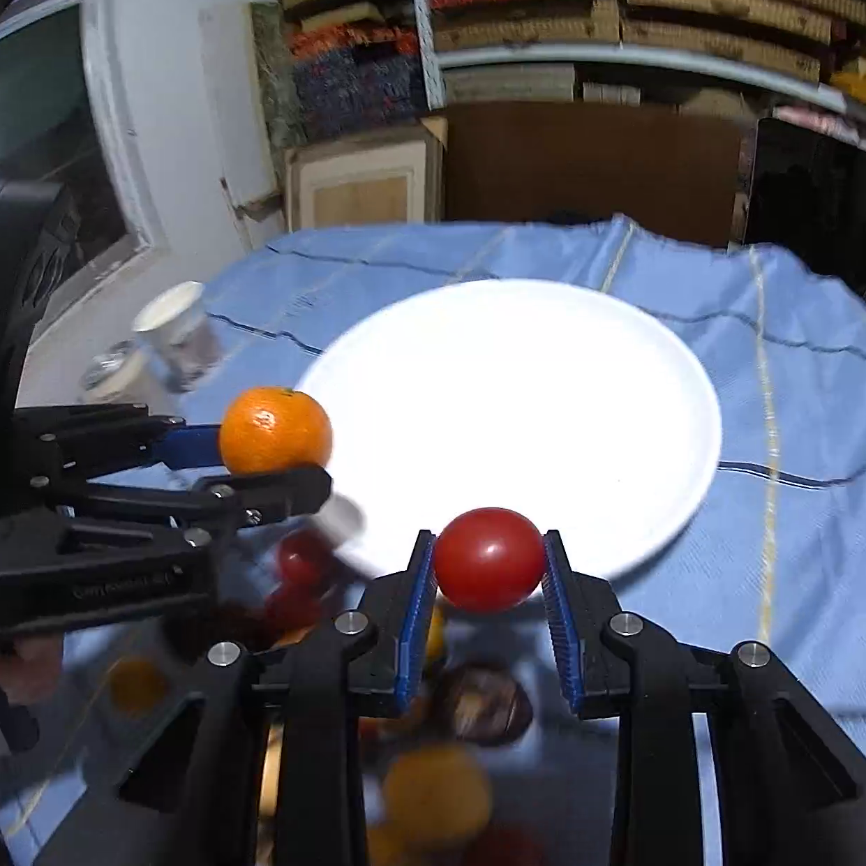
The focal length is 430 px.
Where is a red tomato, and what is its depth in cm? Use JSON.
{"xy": [489, 558], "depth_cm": 10.5}
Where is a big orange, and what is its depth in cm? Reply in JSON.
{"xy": [272, 429], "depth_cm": 14.3}
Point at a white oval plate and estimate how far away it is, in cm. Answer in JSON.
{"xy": [548, 401], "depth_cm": 27.8}
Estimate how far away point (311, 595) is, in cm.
18.4
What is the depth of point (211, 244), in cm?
114.1
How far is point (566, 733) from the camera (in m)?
0.148
